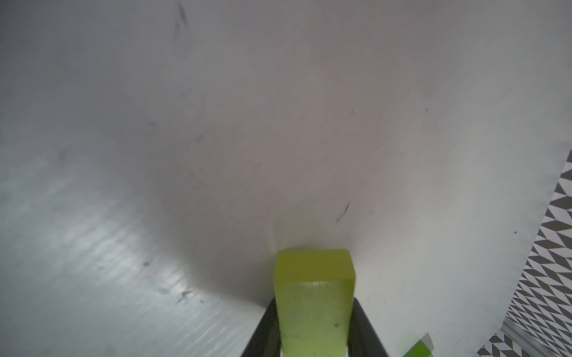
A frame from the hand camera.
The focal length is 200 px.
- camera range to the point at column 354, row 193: 9.1 cm
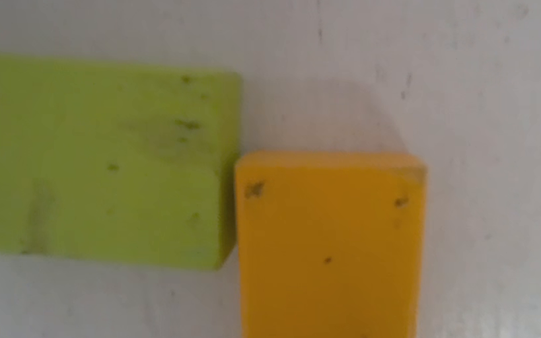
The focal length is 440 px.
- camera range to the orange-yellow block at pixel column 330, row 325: 7.0 cm
